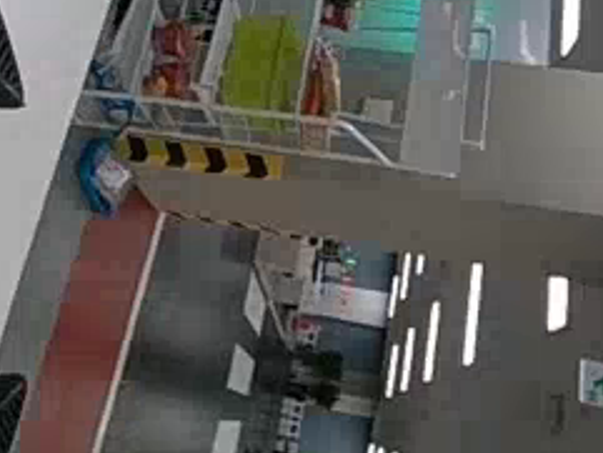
The surface at 526,421 has a depth from the camera of 435 centimeters.
Comparing the surface at 529,41 and the surface at 546,83, the smaller distance from the camera belongs to the surface at 546,83.
Between the surface at 371,291 and the surface at 88,416, the more distant from the lens is the surface at 371,291.
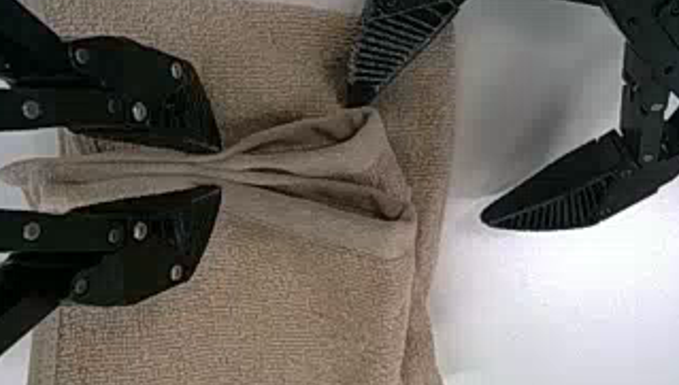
The surface at 39,358 has a depth from the camera of 21 centimeters.
Comparing the surface at 622,283 and the surface at 328,77, the smaller distance from the camera belongs to the surface at 328,77.
Between the surface at 654,126 and the surface at 116,358, the more distant from the lens is the surface at 116,358.
